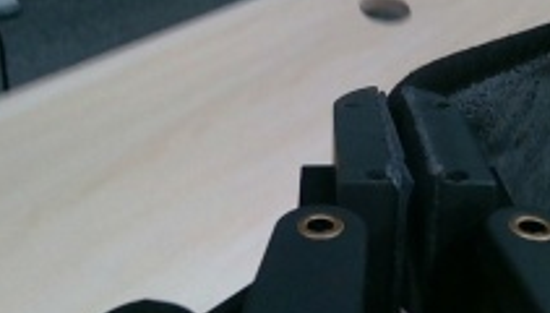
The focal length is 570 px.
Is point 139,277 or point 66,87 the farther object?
point 66,87

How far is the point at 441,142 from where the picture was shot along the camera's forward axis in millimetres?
87

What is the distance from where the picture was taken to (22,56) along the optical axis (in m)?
1.57

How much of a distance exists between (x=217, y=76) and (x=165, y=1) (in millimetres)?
1399

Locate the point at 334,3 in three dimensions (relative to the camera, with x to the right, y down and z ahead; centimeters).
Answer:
(5.7, -14.5, 52.4)

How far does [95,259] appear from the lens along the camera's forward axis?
34.5 centimetres

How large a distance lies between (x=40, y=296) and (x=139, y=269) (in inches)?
2.03

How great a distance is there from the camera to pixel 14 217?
364mm

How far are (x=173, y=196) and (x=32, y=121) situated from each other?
4.91 inches

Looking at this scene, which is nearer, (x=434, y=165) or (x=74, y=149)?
(x=434, y=165)

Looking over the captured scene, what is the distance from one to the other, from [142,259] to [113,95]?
0.479 ft

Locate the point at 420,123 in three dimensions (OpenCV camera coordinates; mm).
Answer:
(24, -5, 93)

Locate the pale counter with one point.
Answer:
(113, 163)

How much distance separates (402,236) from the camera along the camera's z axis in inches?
3.28

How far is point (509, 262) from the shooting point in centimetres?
6.5

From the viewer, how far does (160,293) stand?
1.086 feet

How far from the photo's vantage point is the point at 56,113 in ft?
1.39

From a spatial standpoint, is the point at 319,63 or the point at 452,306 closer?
the point at 452,306
